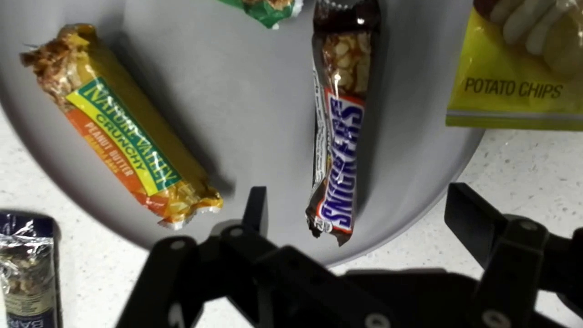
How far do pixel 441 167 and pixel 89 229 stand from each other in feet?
0.810

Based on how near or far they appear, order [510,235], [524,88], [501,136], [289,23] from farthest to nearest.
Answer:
1. [501,136]
2. [289,23]
3. [524,88]
4. [510,235]

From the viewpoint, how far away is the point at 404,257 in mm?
242

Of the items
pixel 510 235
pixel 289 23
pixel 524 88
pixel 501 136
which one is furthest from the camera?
pixel 501 136

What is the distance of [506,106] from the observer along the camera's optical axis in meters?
0.136

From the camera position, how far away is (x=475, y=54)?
0.439 feet

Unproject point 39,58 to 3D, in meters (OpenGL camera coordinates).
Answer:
(-0.126, 0.050, -0.164)

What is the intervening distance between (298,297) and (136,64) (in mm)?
159

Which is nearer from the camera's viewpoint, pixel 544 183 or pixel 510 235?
pixel 510 235

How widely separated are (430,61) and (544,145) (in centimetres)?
9.0

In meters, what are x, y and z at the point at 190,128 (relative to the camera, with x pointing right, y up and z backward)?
(-0.062, 0.019, -0.199)

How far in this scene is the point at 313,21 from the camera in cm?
15.9

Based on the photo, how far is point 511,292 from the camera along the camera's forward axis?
0.075 metres

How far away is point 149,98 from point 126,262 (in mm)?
141

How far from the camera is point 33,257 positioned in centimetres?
24.3

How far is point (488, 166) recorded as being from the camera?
20.5 centimetres

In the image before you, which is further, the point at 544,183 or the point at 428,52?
the point at 544,183

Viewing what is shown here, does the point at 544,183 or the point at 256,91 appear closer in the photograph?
the point at 256,91

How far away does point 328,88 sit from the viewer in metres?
0.157

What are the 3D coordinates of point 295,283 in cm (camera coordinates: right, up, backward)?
(0.0, -3.0, -8.2)

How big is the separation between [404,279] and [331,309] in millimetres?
28

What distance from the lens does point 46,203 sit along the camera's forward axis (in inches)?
9.28

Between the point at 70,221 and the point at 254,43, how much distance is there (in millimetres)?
189
